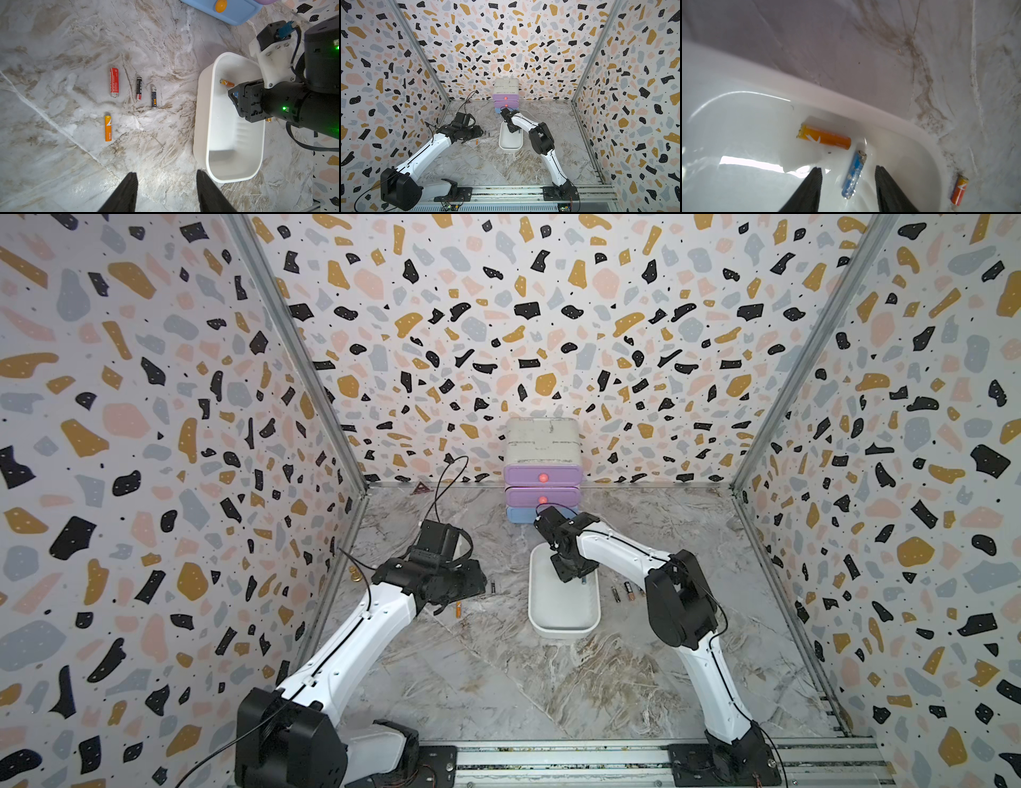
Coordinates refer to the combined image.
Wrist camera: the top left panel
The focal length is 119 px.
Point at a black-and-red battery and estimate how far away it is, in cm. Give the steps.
Location: (138, 88)
Edges: (138, 100), (139, 77)
Span in pixels = sqrt((139 - 138)^2 + (100 - 77)^2) = 23 px
Actual span: about 4.3 cm
Distance = focal length * actual span / span in pixels = 119 * 4.3 / 23 = 22.2 cm
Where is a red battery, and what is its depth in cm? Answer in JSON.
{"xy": [114, 82], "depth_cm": 21.2}
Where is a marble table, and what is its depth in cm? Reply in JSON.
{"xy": [55, 165], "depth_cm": 18.9}
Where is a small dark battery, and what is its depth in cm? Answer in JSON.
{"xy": [153, 97], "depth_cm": 24.3}
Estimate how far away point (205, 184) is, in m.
0.077
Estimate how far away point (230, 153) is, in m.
0.322
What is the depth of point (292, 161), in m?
0.444
